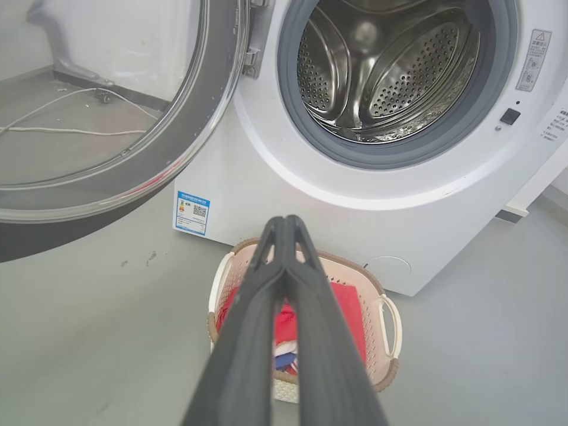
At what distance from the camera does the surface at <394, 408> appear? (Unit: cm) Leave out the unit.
53.5
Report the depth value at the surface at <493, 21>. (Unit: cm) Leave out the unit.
36.0
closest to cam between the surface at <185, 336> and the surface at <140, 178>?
surface at <140, 178>
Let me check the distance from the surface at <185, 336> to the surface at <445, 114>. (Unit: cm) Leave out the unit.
60.9
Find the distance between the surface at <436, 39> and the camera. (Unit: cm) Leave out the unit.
67.8
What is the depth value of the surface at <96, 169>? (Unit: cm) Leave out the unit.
31.0
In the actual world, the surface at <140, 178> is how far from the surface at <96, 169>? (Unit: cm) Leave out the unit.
5.1
